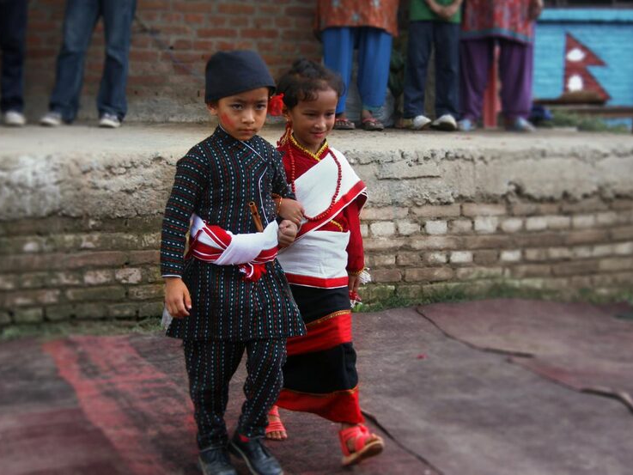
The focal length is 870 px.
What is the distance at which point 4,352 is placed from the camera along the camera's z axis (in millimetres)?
3748

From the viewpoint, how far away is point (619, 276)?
5.17 m

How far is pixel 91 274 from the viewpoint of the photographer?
13.2ft

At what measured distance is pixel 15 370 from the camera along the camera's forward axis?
11.6ft

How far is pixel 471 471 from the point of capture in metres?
2.86

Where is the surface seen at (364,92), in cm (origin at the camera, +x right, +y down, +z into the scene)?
(30, -89, 532)

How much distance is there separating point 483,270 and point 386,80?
4.83ft

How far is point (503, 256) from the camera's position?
4.82m

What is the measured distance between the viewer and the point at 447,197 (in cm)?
461

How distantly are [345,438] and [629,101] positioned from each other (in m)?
8.02

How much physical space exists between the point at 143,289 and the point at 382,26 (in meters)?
2.30

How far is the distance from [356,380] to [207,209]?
796 mm

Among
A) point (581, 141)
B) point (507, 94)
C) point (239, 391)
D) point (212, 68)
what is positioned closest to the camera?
point (212, 68)

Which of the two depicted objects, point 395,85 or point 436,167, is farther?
point 395,85

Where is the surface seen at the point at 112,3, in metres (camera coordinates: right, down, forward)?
(-1.23, -1.42, 5.25)

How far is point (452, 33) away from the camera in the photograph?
18.8ft

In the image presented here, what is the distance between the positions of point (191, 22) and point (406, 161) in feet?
7.03

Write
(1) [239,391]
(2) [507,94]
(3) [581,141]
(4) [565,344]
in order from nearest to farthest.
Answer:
(1) [239,391], (4) [565,344], (3) [581,141], (2) [507,94]

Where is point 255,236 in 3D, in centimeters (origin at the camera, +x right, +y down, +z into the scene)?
(-19, 0, 270)

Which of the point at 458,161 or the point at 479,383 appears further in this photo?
the point at 458,161

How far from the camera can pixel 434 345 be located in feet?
13.6

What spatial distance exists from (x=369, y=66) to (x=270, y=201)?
278 centimetres

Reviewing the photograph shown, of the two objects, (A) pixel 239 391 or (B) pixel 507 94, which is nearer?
(A) pixel 239 391
